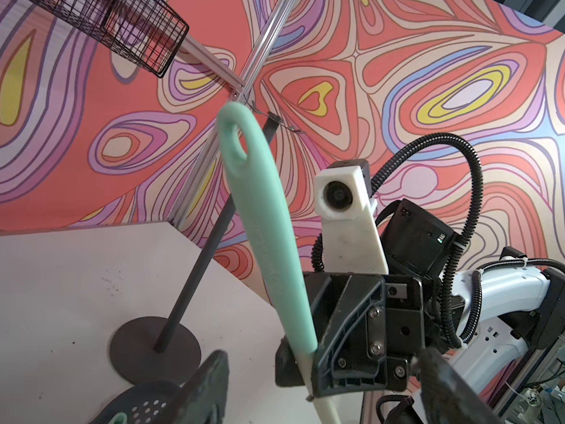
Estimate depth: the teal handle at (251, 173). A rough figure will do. Approximately 0.10 meters
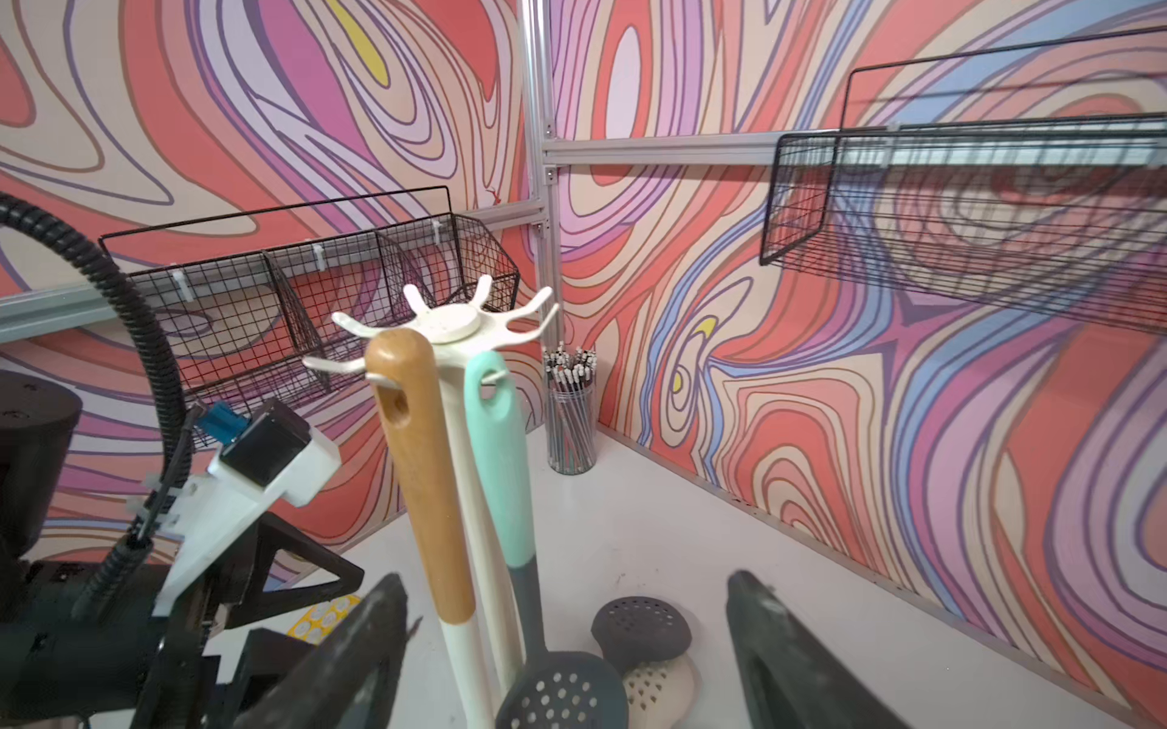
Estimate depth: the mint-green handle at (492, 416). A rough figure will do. Approximately 0.14 meters
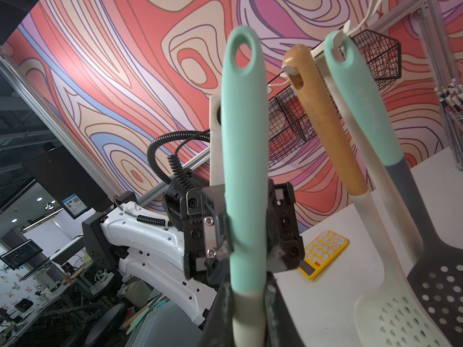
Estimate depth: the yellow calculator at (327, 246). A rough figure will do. Approximately 0.52 meters
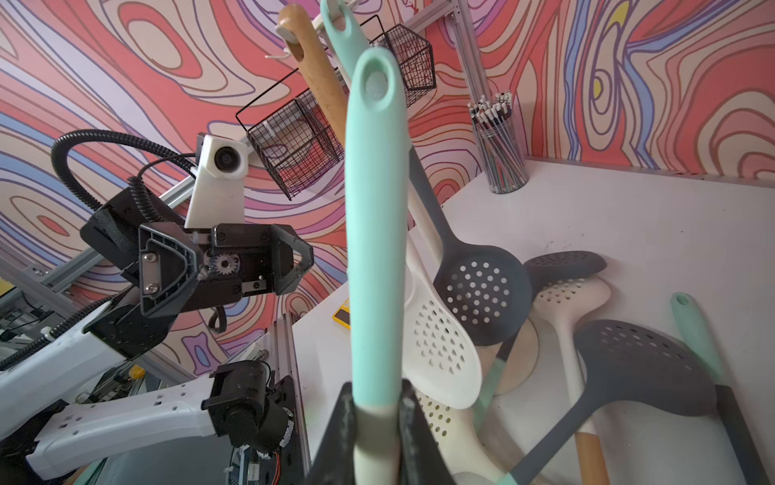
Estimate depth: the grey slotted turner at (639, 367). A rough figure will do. Approximately 0.25 meters
